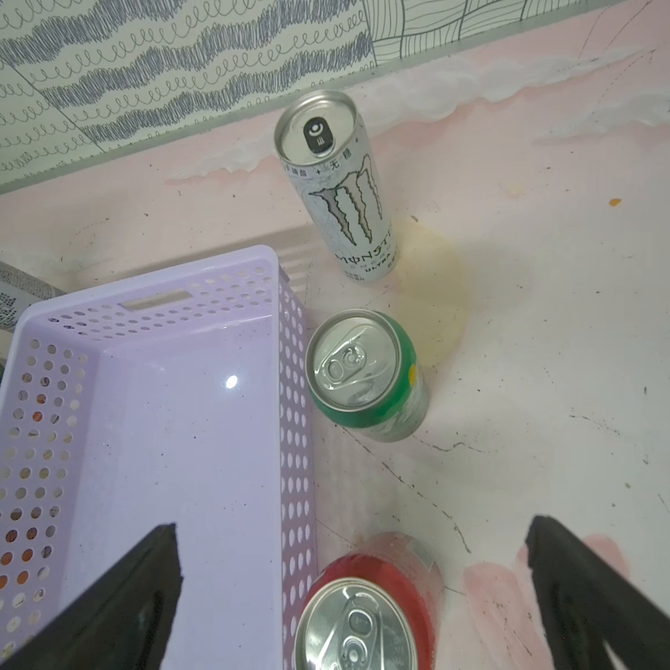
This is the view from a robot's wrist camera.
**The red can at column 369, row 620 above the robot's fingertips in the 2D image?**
No.

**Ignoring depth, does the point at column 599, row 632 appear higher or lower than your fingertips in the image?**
The point at column 599, row 632 is lower in the image.

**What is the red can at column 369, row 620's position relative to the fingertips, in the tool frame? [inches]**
0.3 inches right, 3.6 inches down and 1.2 inches forward from the fingertips.

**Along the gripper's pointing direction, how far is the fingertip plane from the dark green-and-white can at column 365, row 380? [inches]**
4.2 inches forward.

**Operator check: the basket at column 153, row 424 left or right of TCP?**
Left.

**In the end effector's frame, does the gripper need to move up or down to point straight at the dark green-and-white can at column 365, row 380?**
In the end effector's frame, the vertical direction toward the dark green-and-white can at column 365, row 380 is down.

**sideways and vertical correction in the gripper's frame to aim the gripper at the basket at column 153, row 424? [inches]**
The in-plane displacement from the gripper axis to the basket at column 153, row 424 amounts to 7.5 inches left and 5.9 inches down.

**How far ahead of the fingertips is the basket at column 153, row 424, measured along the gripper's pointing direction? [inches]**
I'd say 8.6 inches.

